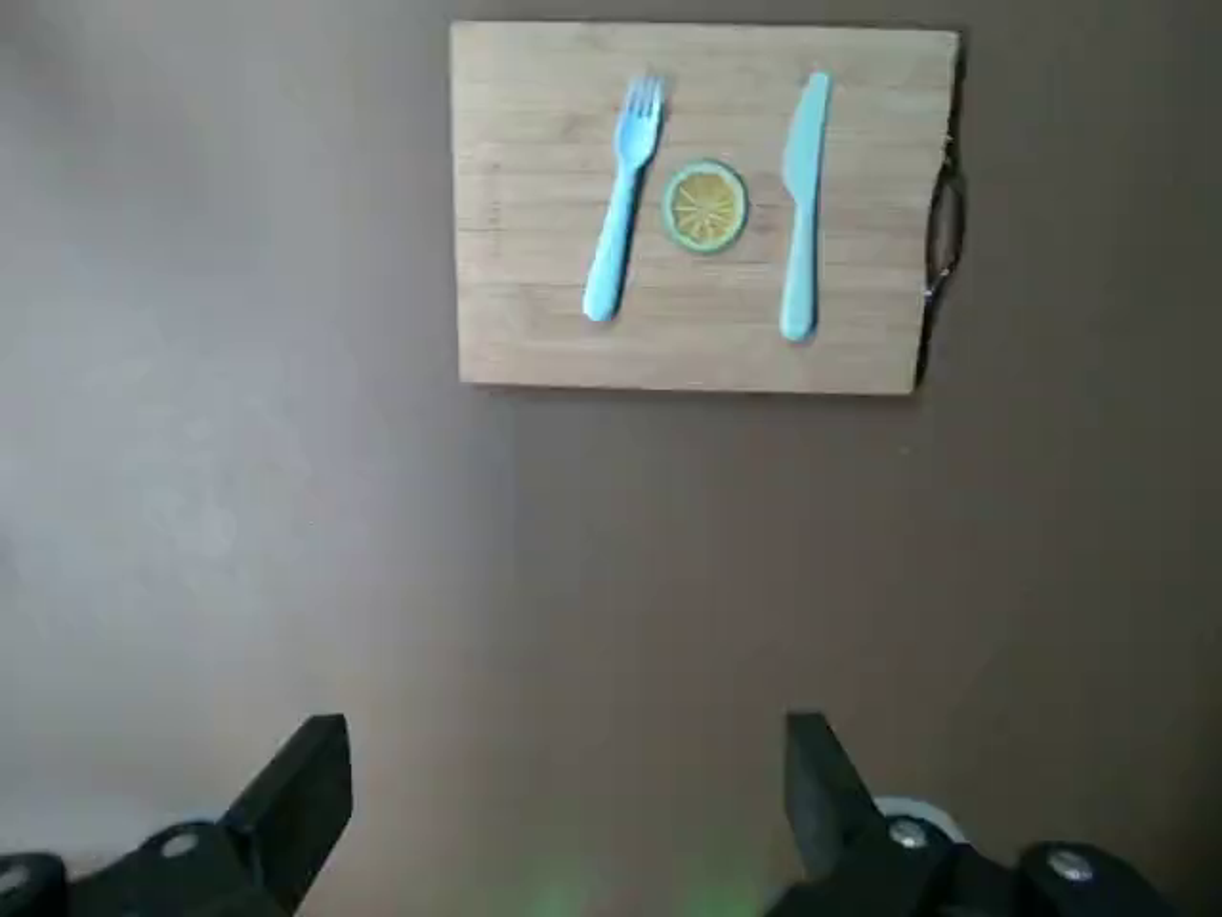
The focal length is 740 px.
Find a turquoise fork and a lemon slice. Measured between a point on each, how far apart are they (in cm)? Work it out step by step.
Turquoise fork: pixel (619, 199), depth ~ 50.2 cm
Lemon slice: pixel (709, 207), depth ~ 50.4 cm
Offset in the image plane ~ 6.1 cm
Depth offset = 50.4 - 50.2 = 0.2 cm
Distance = sqrt(offset in the image plane**2 + depth offset**2) = sqrt(6.1**2 + 0.2**2) = 6.1 cm
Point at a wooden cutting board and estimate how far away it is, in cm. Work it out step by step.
Position in the image: (535, 287)
Opposite edges: (453, 202), (934, 213)
Apparent span = sqrt((934 - 453)**2 + (213 - 202)**2) = 481 px
Physical span ~ 33.3 cm
Depth = focal length * physical span / apparent span = 740 * 33.3 / 481 = 51.2 cm
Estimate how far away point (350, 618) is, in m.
0.615
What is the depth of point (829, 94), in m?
0.487
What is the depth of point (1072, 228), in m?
0.514
